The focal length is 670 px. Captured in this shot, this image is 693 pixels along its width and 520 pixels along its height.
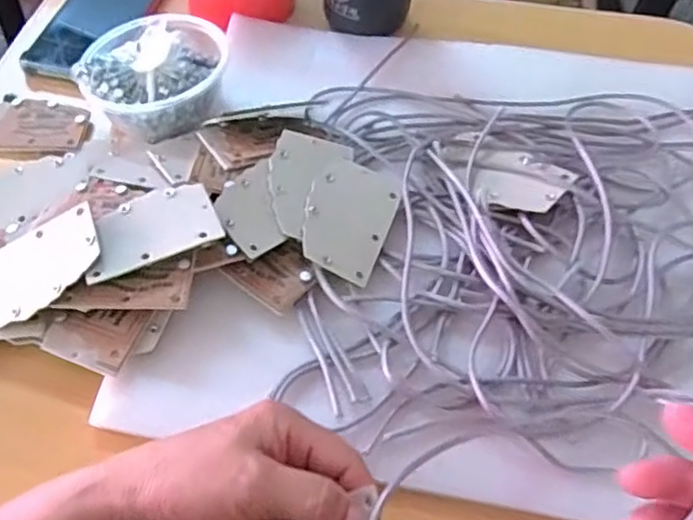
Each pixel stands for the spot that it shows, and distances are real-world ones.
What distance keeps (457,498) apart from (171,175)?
25.9 centimetres

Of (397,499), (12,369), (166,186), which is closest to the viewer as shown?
(397,499)

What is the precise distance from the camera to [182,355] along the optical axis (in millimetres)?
382

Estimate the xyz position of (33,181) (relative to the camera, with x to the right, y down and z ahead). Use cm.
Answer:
(-22.6, -5.7, 45.4)

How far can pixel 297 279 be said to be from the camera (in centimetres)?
41.2

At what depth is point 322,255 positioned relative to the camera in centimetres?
41.3

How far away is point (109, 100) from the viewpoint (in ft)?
1.505

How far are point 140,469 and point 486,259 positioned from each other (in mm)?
241

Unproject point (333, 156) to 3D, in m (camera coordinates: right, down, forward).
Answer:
(-0.011, -0.070, 0.459)

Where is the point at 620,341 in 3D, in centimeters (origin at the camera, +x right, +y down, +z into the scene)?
(15.3, 4.7, 40.8)

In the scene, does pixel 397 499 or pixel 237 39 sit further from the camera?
pixel 237 39

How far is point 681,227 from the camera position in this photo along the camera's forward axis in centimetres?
46.8

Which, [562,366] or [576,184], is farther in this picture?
[576,184]

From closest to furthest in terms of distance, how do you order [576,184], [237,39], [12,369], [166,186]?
1. [12,369]
2. [166,186]
3. [576,184]
4. [237,39]

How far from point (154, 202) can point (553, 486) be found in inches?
10.83

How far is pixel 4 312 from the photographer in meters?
0.377

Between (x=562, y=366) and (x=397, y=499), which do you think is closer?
(x=397, y=499)

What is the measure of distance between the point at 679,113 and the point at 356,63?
0.792 feet

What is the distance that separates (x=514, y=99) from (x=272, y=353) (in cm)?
28.3

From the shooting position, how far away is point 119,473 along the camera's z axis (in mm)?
286

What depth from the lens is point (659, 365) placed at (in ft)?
1.339

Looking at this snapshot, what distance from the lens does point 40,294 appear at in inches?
14.72

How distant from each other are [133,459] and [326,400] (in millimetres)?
120
